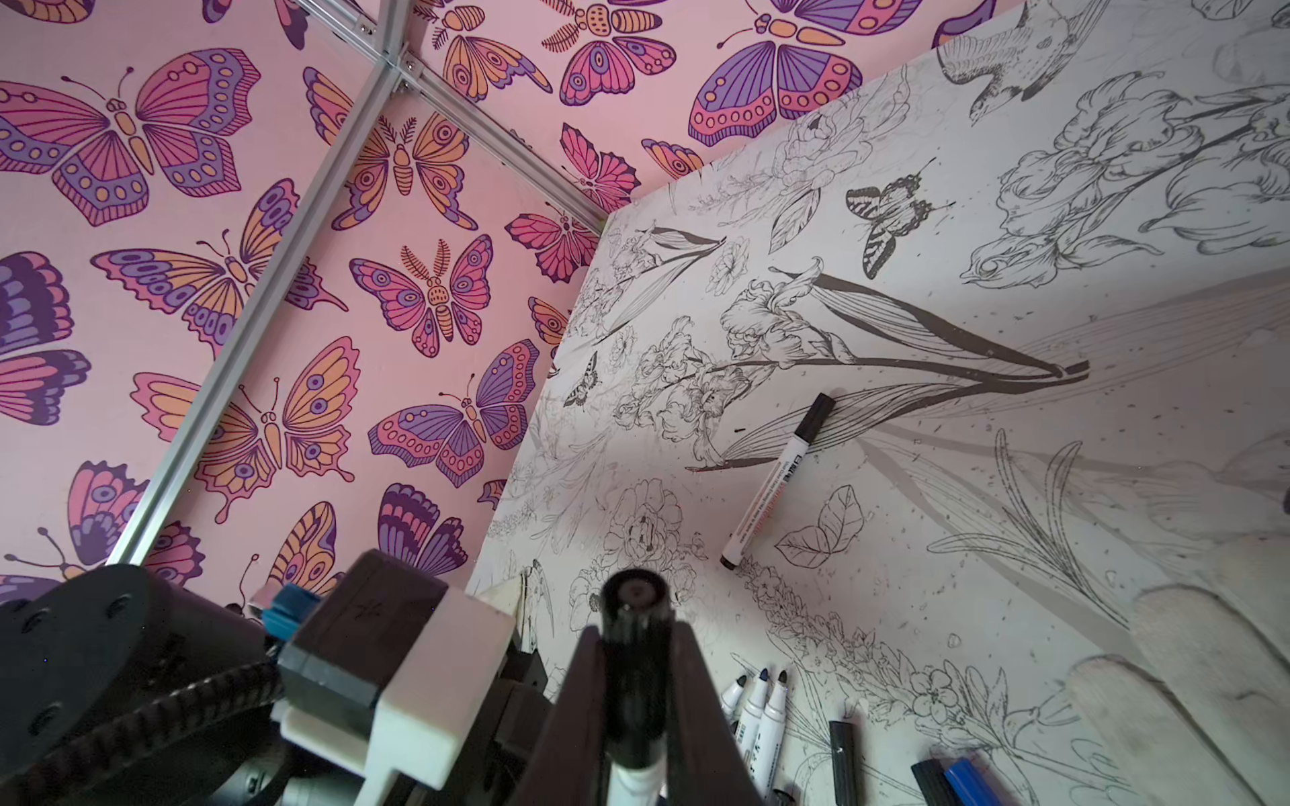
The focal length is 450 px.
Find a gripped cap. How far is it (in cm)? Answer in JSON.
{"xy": [635, 614], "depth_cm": 7.6}
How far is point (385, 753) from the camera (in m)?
0.108
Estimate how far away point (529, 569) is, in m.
0.570
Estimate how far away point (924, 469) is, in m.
0.265
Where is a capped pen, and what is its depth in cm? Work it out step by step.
Position in the image: (778, 480)
Edge pixels: (724, 565), (828, 396)
Size in the image = √((828 − 724)² + (565 − 396)²) = 198 px
Physical size ≈ 13.6 cm
Depth = focal length × physical size ÷ size in the image = 450 × 13.6 ÷ 198 = 30.9 cm
